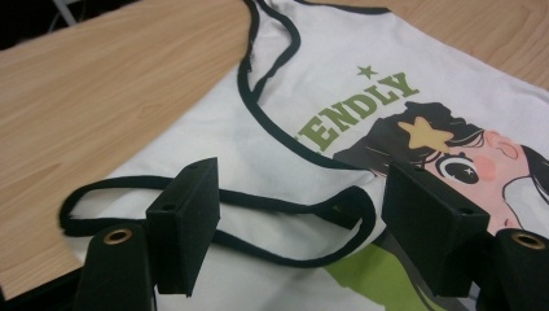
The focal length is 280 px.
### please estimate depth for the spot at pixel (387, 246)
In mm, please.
153 millimeters

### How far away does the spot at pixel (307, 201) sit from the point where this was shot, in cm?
16.4 centimeters

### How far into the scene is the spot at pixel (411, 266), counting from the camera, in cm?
14.5 centimeters

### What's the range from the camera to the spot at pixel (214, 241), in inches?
6.2 inches

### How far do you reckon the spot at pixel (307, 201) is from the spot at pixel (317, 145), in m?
0.050 meters

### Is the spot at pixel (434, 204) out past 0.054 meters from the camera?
yep

